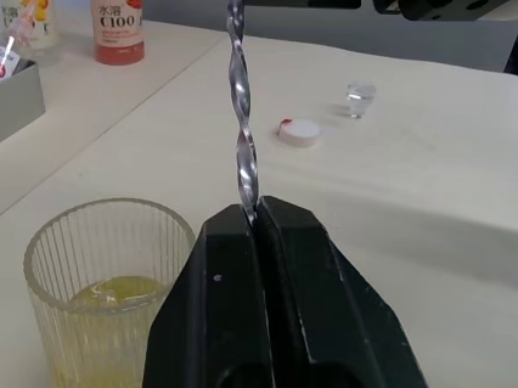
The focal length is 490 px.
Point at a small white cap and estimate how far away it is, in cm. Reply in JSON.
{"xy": [299, 133], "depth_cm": 45.1}
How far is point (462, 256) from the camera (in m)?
0.33
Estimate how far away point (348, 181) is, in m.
0.40
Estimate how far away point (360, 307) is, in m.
0.07
